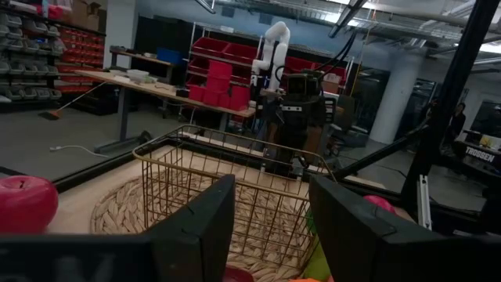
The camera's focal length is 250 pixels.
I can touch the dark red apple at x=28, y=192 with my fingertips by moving 280 mm to the left, 103 mm down and 166 mm forward.
